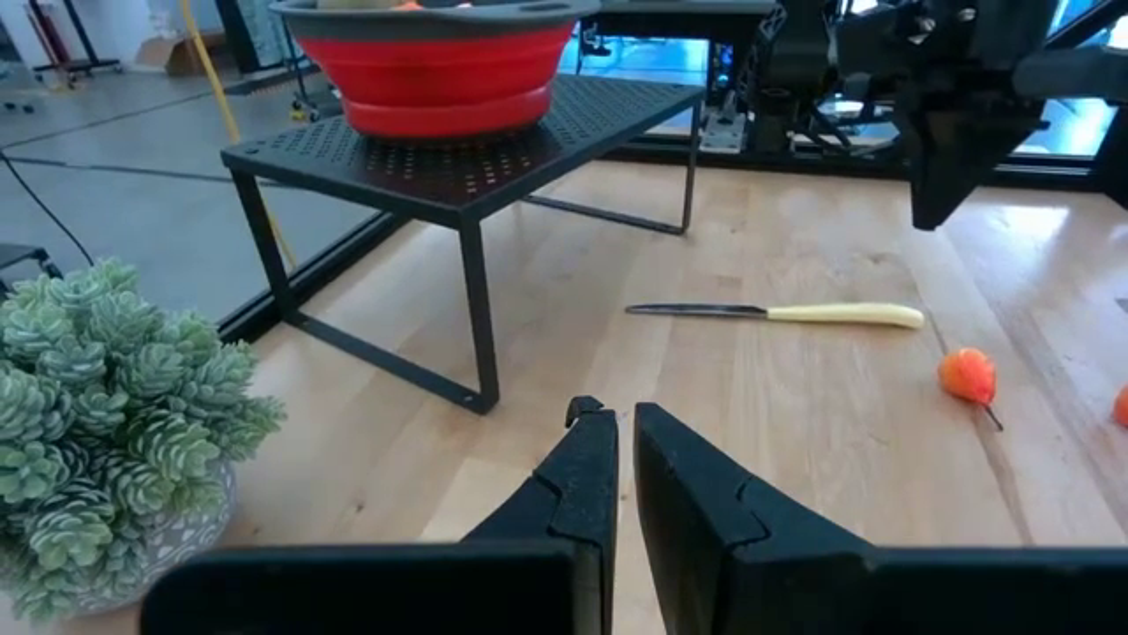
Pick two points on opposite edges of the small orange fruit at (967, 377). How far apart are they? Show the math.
True size ≈ 3.0 cm
Edge pixels: (961, 395), (977, 351)
Size in the image = sqrt((977 - 961)^2 + (395 - 351)^2) = 47 px
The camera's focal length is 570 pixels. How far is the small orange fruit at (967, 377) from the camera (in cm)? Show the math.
Depth = focal length * true size / size in the image = 570 * 3.0 / 47 = 36.4 cm
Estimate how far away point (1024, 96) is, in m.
0.283
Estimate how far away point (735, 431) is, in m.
0.339
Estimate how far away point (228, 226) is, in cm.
277.1
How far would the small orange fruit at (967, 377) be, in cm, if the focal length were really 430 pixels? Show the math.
Depth = focal length * true size / size in the image = 430 * 3.0 / 47 = 27.4 cm
